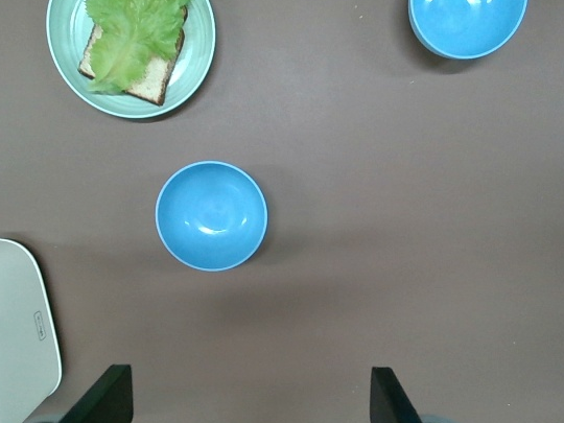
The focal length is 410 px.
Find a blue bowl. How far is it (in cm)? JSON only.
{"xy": [465, 9], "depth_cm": 49.6}
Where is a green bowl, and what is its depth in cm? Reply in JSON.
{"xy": [68, 20], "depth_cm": 48.6}
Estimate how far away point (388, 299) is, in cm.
56.2
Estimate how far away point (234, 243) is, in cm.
51.9
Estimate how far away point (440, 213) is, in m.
0.54
